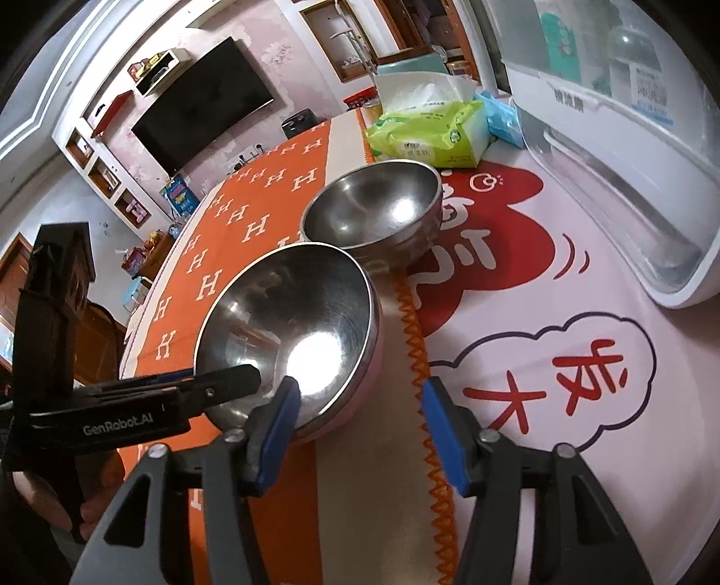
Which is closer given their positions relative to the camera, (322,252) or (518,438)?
(518,438)

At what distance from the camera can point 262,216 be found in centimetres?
39.1

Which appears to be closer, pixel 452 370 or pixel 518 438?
pixel 518 438

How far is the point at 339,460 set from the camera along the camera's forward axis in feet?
0.494

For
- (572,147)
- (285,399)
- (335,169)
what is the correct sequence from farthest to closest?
(335,169) > (572,147) > (285,399)

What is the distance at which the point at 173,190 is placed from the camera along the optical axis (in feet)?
5.818

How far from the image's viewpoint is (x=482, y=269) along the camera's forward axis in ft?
0.604

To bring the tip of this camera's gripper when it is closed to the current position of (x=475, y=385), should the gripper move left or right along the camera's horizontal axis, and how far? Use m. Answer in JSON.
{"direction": "right", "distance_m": 0.064}

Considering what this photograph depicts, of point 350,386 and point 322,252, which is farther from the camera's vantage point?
point 322,252

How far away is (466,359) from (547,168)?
0.691ft

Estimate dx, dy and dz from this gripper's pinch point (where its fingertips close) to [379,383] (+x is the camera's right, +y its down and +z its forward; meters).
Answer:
(0.010, 0.010, 0.041)

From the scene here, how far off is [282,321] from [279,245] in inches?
6.32

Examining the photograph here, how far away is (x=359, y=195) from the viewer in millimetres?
216

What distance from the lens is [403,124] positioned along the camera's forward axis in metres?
0.254

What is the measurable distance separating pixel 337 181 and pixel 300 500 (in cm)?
24.7

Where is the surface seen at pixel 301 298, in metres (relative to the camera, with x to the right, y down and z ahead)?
(-0.040, -0.007, 0.182)

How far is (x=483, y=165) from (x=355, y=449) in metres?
0.295

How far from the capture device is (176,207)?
1.857 meters

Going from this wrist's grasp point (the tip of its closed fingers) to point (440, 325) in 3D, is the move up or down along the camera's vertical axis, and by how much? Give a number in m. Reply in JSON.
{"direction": "up", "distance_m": 0.026}

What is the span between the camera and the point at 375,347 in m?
0.122

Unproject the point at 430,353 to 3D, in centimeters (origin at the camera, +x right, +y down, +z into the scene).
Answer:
(4.3, 2.8, 16.8)

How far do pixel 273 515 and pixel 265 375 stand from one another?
3.97 inches

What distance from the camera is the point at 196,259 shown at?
427 mm

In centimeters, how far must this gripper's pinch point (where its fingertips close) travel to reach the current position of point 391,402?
4.0

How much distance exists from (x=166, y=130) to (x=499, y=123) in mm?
2284

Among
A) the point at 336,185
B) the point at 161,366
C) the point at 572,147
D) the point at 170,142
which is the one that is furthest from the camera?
the point at 170,142

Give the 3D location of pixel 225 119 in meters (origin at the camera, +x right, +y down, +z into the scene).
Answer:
(-0.963, -1.342, 1.420)
